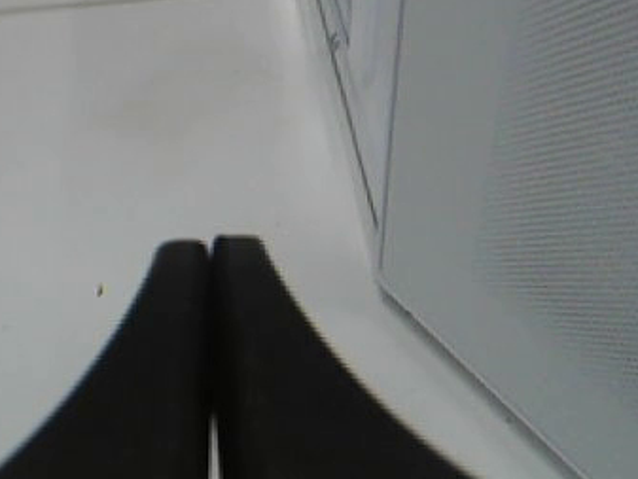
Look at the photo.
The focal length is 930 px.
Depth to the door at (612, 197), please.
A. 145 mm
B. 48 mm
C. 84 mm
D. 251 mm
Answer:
D. 251 mm
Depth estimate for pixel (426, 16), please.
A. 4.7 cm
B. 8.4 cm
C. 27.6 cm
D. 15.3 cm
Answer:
C. 27.6 cm
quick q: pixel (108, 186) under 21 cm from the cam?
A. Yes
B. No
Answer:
B. No
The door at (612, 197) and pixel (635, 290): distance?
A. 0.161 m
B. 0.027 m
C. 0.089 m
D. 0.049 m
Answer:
B. 0.027 m
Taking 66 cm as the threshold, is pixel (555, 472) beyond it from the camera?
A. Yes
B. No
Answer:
B. No
